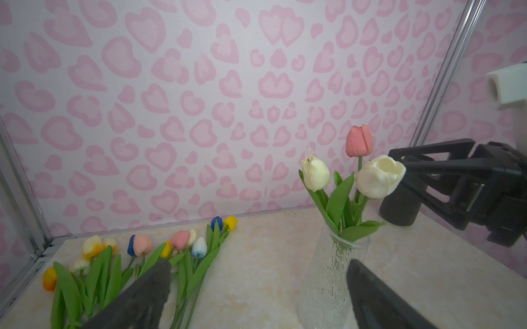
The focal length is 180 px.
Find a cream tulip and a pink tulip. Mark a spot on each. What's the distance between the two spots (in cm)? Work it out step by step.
Cream tulip: pixel (379, 176), depth ≈ 17.1 cm
Pink tulip: pixel (359, 141), depth ≈ 26.0 cm
Gap across the image ≈ 5.2 cm
Depth gap = 26.0 - 17.1 = 8.9 cm
Straight-line distance = sqrt(gap across the image^2 + depth gap^2) = sqrt(5.2^2 + 8.9^2) = 10.3 cm
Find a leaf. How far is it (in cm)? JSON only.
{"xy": [204, 265], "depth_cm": 39.4}
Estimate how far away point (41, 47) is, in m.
0.347
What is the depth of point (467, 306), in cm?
39.1
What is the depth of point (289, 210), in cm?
65.9
